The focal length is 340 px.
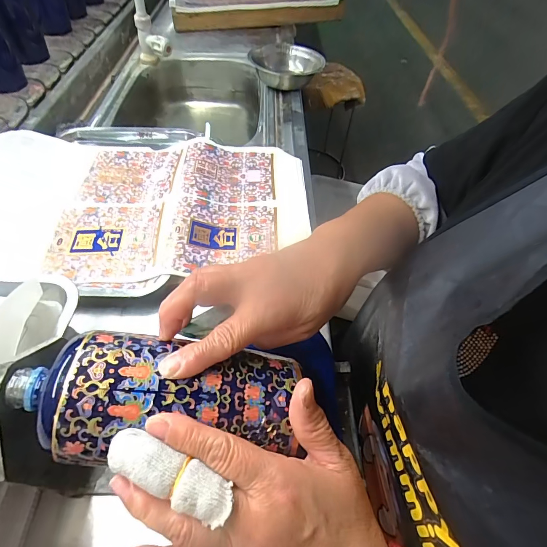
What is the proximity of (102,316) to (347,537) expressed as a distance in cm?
34.4

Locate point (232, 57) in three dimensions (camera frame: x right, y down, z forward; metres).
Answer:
(-0.110, -0.571, 0.874)

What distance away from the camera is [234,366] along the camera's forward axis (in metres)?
0.229

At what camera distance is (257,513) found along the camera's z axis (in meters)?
0.181

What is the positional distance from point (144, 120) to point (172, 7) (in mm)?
402

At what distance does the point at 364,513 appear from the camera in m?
0.201

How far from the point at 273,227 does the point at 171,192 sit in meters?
0.162

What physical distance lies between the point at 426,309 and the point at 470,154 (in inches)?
5.69

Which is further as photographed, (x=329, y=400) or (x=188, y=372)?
(x=329, y=400)

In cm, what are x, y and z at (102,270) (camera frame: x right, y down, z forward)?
(-21.3, -0.5, 41.5)

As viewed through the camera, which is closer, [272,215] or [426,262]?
[426,262]

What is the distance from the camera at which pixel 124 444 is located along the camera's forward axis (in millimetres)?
186

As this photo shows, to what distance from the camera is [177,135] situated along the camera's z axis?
1.884ft

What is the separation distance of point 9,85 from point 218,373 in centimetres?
80.5

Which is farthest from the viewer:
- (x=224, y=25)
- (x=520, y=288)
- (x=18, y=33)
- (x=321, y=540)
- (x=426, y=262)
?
(x=224, y=25)

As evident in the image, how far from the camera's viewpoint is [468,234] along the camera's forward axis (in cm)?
23.8

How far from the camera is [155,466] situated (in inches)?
7.08

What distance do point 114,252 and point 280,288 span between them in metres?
0.297

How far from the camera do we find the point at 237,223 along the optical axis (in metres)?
0.470

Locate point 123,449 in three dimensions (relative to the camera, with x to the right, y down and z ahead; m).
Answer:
(-0.082, 0.095, 0.185)

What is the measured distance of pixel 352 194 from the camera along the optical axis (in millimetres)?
1199

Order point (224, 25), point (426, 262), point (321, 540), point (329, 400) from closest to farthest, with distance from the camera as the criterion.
point (321, 540) < point (426, 262) < point (329, 400) < point (224, 25)

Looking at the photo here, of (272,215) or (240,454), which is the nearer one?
(240,454)
